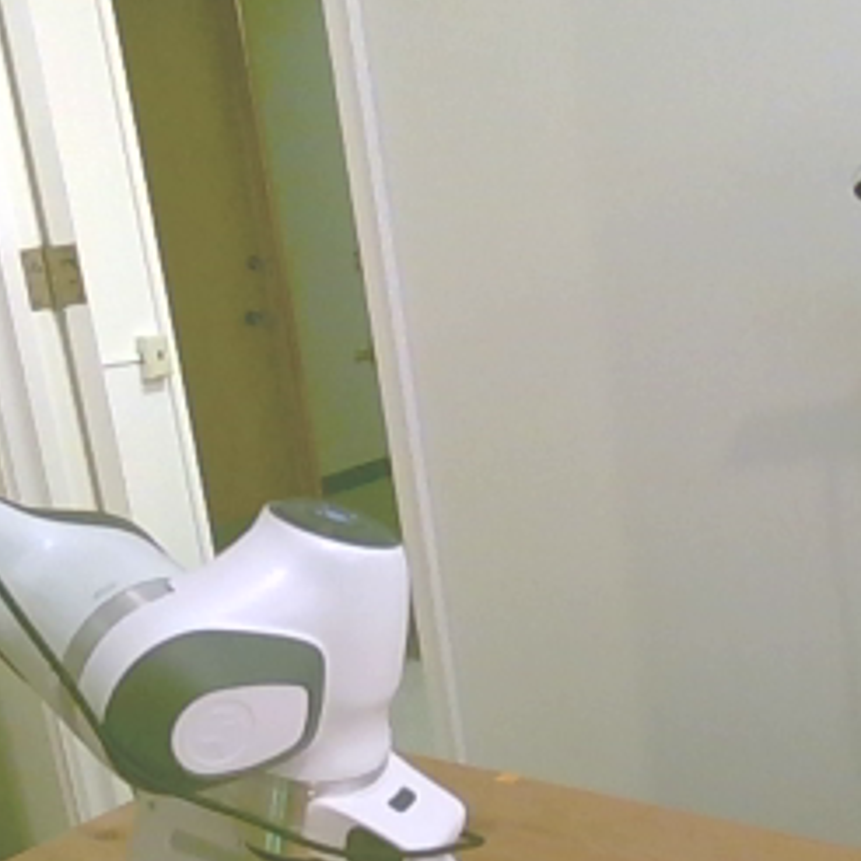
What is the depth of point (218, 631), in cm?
61.9
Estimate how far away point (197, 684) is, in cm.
60.5
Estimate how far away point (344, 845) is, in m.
0.700
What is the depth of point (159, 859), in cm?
77.1
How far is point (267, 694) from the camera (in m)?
0.627
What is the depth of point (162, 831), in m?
0.765
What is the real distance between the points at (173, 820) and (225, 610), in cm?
18.7
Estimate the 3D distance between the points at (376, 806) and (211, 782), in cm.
10.9
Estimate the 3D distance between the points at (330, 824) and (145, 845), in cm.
13.9
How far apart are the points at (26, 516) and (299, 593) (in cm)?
14.5
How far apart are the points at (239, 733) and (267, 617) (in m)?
0.055
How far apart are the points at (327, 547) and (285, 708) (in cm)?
7.9
